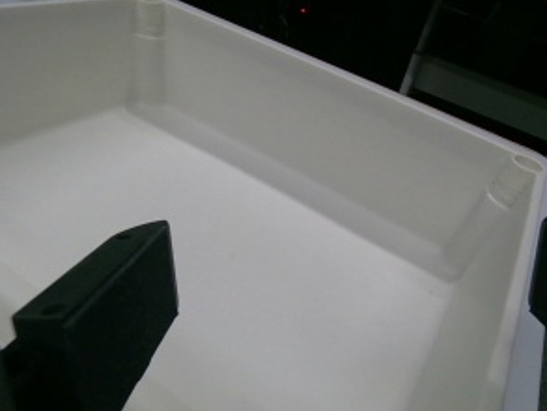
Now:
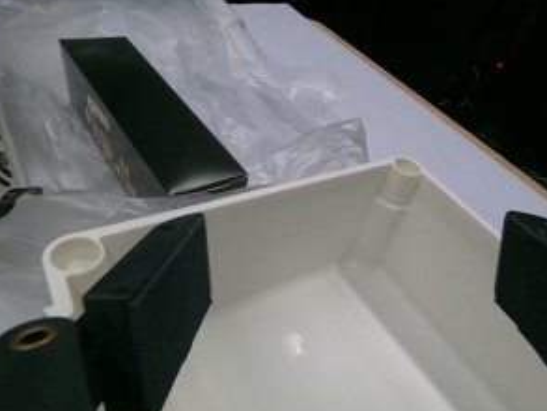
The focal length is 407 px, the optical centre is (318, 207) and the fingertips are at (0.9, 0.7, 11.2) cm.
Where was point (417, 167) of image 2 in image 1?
out of view
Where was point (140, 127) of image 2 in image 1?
out of view
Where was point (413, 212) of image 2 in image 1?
[171, 39]
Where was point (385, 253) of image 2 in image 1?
[164, 86]
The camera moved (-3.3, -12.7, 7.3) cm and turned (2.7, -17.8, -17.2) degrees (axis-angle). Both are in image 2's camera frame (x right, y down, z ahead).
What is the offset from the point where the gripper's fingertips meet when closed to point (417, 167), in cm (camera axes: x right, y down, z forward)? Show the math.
Same point in image 1: out of view, so can't triangulate
Depth by eye ≈ 24.1 cm
Right of the camera = (x − centre x) × depth ÷ focal length = (417 − 318) × 24.1 ÷ 407 = 5.9 cm
Down from the camera = (y − centre y) × depth ÷ focal length = (167 − 207) × 24.1 ÷ 407 = -2.4 cm
Offset = (right, down, depth) − fingertips = (5.9, -2.4, 24.1) − (0.9, 0.7, 11.2) = (5.0, -3.1, 12.9) cm
If I closed now, would that point be between the fingertips? no
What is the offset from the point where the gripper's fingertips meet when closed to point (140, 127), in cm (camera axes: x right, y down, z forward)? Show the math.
Same point in image 1: out of view, so can't triangulate
Depth by eye ≈ 24.0 cm
Right of the camera = (x − centre x) × depth ÷ focal length = (140 − 318) × 24.0 ÷ 407 = -10.5 cm
Down from the camera = (y − centre y) × depth ÷ focal length = (127 − 207) × 24.0 ÷ 407 = -4.7 cm
Offset = (right, down, depth) − fingertips = (-10.5, -4.7, 24.0) − (0.9, 0.7, 11.2) = (-11.4, -5.4, 12.8) cm
If I closed now, would that point be between the fingertips? no
